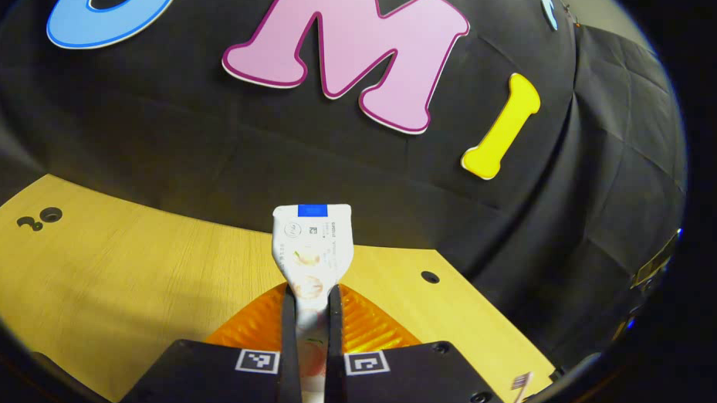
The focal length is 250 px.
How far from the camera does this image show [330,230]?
134 mm

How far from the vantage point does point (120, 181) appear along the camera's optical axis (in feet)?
0.985

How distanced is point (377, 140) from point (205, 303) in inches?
15.68

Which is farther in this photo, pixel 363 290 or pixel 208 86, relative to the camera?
pixel 363 290

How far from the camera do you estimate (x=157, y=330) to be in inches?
7.15

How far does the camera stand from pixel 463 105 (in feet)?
1.399

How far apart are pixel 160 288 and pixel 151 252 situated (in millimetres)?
82

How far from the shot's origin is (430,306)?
462 millimetres

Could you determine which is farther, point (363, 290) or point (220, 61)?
point (363, 290)

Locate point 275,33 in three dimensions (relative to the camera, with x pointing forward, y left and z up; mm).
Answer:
(245, 100, 254)

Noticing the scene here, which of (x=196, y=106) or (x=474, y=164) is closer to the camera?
(x=196, y=106)

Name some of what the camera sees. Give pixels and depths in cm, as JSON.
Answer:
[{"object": "toothpaste", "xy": [312, 247], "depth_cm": 12.9}]

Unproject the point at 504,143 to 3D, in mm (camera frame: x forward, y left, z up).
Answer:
(529, -373, 149)

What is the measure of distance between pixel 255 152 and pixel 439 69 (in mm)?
356

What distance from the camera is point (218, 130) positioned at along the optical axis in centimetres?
31.8

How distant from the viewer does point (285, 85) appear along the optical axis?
0.988ft

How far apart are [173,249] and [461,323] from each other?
57.2cm

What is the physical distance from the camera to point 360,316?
0.353 feet
